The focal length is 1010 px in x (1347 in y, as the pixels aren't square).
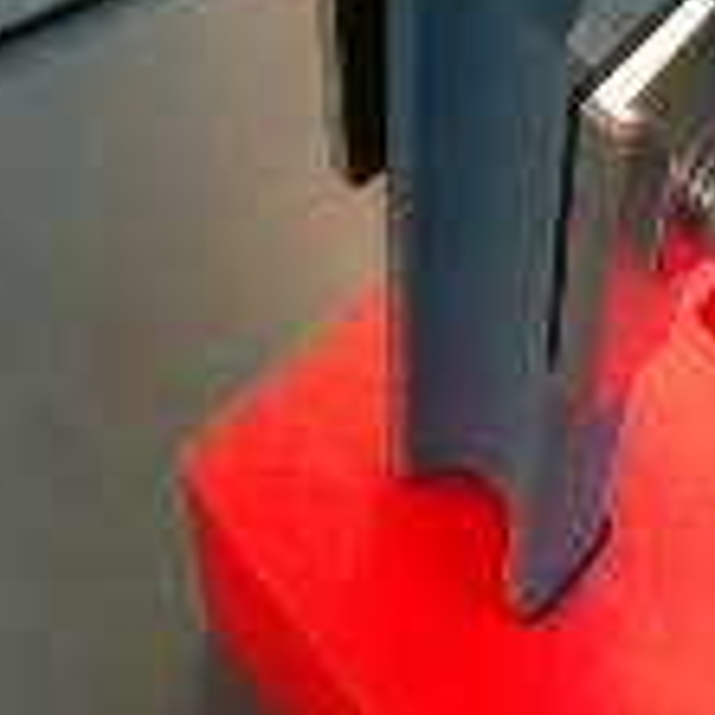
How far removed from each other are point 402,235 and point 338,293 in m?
0.132

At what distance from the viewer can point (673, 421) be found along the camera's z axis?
205 millimetres

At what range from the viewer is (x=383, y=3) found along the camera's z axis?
0.465ft

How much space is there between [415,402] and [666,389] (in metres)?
0.061

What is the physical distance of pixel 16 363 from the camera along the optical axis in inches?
10.99

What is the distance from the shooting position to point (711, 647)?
179 mm

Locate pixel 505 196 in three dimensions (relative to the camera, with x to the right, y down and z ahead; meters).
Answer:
(0.022, -0.018, 0.148)

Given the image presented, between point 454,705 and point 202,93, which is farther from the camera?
point 202,93

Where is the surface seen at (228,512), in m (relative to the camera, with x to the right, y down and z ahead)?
(-0.024, 0.022, 0.195)

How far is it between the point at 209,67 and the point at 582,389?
0.797 ft

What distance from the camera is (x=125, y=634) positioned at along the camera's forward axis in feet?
0.780

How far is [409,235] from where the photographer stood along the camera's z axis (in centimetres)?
15.9

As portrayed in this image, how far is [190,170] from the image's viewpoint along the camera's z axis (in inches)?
12.49

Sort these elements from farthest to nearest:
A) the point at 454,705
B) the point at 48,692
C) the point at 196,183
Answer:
the point at 196,183 → the point at 48,692 → the point at 454,705

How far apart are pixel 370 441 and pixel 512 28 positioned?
8.5 centimetres

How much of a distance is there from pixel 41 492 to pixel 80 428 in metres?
0.017

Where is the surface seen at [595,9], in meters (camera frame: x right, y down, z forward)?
(0.028, -0.031, 0.119)

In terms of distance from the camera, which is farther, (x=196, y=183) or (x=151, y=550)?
(x=196, y=183)

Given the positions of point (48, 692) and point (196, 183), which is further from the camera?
point (196, 183)

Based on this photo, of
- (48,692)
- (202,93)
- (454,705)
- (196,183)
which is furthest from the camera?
(202,93)

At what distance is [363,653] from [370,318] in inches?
2.41

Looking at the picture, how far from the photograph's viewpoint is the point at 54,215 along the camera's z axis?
1.006 ft

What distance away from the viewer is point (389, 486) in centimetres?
19.7
